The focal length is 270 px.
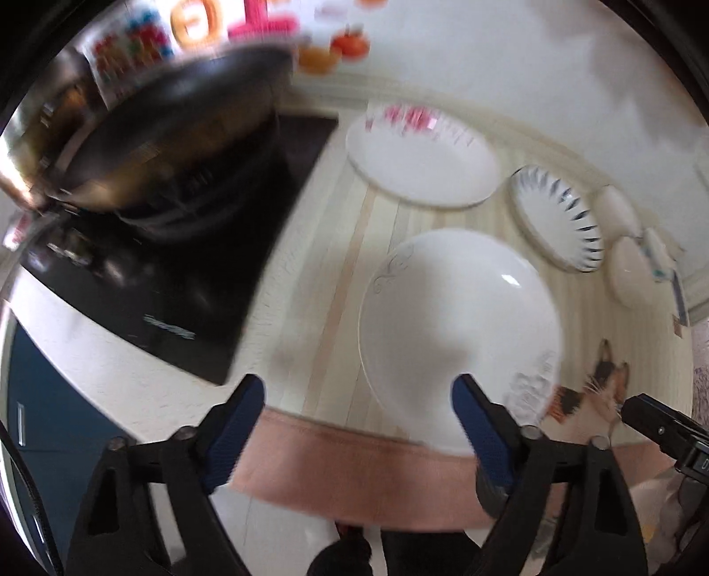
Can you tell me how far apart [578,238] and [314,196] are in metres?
0.399

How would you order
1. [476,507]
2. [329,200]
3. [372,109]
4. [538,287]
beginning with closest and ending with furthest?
[476,507]
[538,287]
[329,200]
[372,109]

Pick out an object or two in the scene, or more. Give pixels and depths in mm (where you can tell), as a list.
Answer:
- blue-rayed plate (559, 222): 319 mm
- dark wok (168, 137)
- white plate (457, 328): 255 mm
- striped bench (319, 248): 277 mm
- pink-flowered plate (421, 164): 331 mm

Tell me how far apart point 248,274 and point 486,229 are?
0.916 feet

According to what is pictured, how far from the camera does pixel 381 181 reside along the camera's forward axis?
313 millimetres

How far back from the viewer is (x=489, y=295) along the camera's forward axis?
0.881ft

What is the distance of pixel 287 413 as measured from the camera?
220 millimetres

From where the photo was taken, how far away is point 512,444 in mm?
64

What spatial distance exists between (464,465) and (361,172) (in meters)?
0.348

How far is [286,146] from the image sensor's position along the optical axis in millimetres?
331

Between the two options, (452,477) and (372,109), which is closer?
(452,477)

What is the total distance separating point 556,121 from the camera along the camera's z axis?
0.295 m

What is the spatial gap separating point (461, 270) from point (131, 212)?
0.375m

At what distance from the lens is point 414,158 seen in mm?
335

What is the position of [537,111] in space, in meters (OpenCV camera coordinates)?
(0.305, -0.320, 0.297)

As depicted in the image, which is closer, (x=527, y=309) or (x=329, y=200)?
(x=527, y=309)

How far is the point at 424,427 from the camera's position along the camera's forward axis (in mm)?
201

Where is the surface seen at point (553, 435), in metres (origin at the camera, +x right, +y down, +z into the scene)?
(0.220, 0.151, 0.216)
